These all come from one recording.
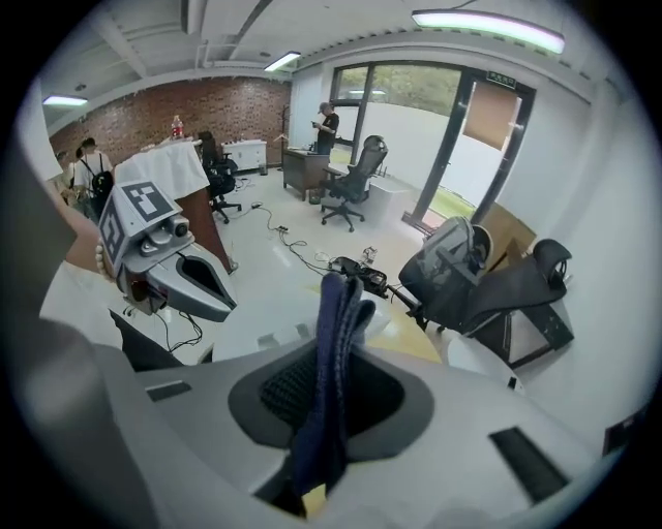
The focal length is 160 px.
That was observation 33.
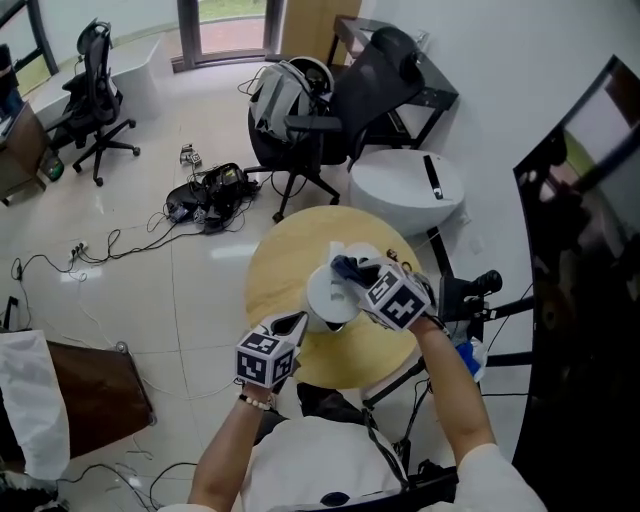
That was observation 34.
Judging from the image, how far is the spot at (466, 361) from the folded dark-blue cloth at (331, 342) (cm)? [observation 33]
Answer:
91.2 centimetres.
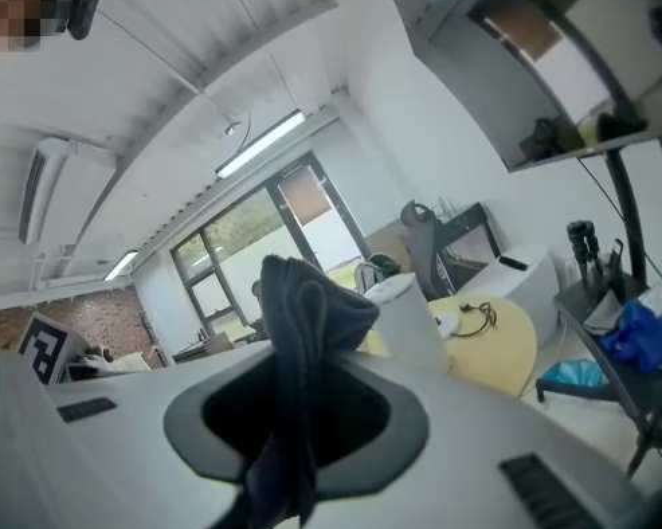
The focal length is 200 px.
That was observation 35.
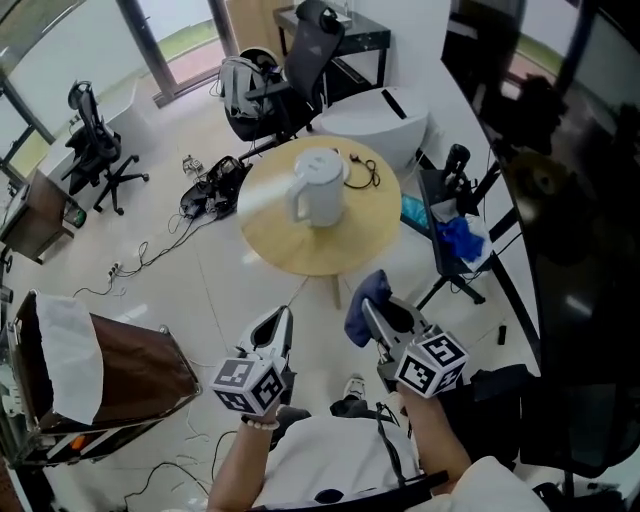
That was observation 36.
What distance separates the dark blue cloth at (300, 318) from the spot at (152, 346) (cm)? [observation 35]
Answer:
516.9 centimetres.
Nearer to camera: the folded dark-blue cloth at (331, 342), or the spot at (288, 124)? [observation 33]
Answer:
The folded dark-blue cloth at (331, 342).
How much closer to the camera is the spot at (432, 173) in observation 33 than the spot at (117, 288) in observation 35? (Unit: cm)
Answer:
103.9 centimetres.
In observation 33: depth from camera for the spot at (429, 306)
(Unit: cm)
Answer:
74.1 centimetres.
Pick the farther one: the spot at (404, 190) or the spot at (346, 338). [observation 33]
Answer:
The spot at (404, 190).
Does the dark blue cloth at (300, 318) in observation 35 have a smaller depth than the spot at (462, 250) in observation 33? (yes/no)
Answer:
Yes.
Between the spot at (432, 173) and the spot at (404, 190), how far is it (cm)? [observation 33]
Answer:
51.2 centimetres.
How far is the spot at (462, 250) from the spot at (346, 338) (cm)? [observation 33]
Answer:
81.3 centimetres.
